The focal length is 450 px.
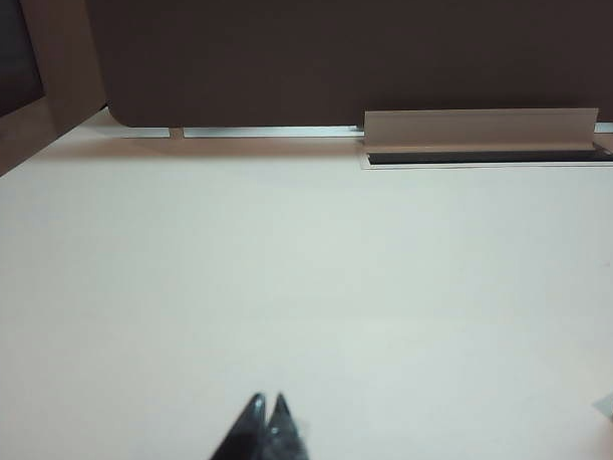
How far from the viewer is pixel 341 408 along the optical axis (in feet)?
0.94

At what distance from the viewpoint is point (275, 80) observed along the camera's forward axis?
73.6cm

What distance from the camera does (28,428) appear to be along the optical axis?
27.7 cm

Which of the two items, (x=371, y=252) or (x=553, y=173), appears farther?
(x=553, y=173)

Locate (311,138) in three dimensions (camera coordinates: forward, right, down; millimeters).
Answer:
(780, 9, -158)

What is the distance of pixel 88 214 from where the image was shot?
0.53m

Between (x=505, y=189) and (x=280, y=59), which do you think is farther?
(x=280, y=59)

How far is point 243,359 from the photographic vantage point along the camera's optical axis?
324 millimetres

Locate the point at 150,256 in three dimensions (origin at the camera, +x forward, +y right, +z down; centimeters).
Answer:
(44.9, -15.2, 2.6)

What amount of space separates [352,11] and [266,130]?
0.23 m

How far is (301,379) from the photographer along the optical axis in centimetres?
30.7

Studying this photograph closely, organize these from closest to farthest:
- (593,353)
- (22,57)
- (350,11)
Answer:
1. (593,353)
2. (350,11)
3. (22,57)

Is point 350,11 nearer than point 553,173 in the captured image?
No

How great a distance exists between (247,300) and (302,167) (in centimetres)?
31.6

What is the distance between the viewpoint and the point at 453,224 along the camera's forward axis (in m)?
0.50

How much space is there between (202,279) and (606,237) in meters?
0.41

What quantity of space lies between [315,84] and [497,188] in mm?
331

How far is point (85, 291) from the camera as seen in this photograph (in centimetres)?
39.9

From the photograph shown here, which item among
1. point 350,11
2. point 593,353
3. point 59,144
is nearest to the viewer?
point 593,353

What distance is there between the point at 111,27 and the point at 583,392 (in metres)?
0.76

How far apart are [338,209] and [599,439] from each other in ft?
1.10

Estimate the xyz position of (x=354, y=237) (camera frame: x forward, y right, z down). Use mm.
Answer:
(475, 50, 8)

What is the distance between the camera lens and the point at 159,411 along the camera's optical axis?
287 millimetres
